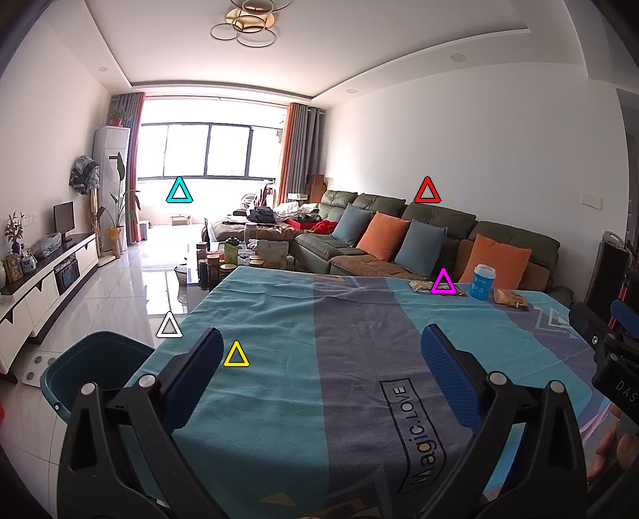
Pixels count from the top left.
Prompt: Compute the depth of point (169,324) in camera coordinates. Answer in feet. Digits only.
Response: 5

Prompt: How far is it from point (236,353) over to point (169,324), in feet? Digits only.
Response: 5

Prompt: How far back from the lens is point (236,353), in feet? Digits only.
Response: 1

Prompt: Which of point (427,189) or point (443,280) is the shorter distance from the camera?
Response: point (443,280)

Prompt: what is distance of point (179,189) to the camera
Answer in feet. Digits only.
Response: 14

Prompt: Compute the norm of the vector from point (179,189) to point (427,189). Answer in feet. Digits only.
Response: 15

